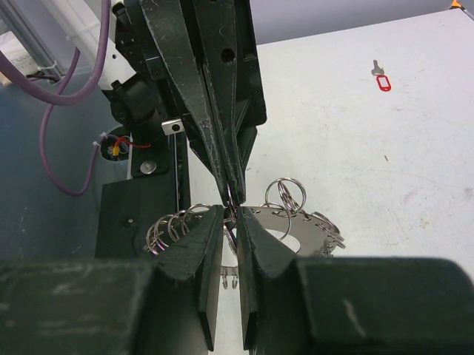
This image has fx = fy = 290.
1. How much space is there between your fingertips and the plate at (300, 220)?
about 51 mm
